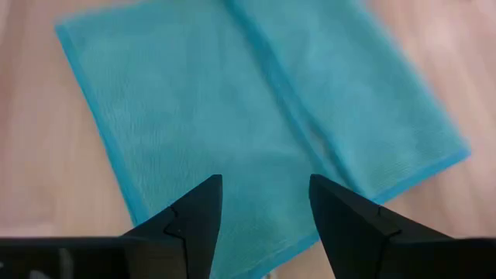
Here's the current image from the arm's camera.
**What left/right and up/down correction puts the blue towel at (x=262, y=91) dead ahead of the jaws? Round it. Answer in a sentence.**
In the wrist camera view, aligning the jaws with the blue towel at (x=262, y=91) takes a move of 0cm left and 3cm up.

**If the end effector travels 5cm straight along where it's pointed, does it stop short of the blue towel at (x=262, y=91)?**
Yes.

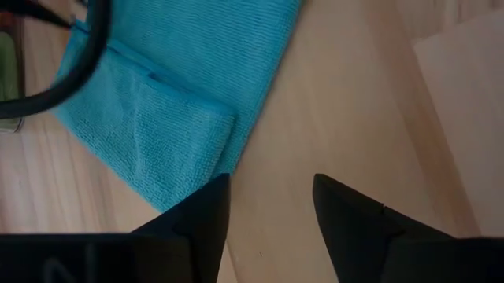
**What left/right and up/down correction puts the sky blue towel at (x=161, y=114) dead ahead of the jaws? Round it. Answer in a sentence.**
In the wrist camera view, aligning the jaws with the sky blue towel at (x=161, y=114) takes a move of 8cm left and 1cm up.

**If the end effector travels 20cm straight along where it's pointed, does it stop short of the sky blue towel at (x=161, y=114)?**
No.

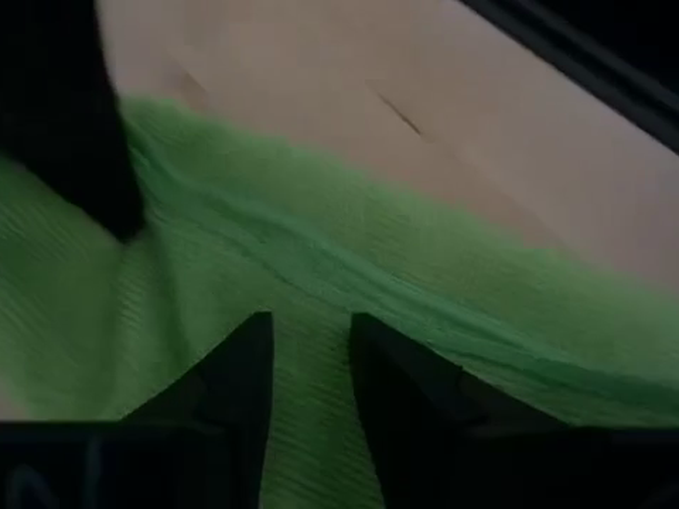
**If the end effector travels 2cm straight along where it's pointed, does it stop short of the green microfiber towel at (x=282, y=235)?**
Yes.

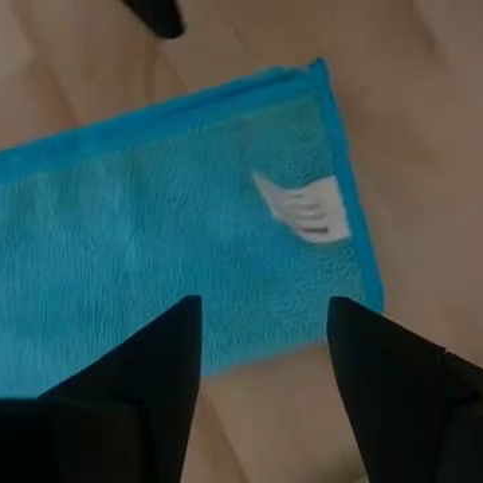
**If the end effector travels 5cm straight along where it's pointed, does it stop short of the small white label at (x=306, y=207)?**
Yes.

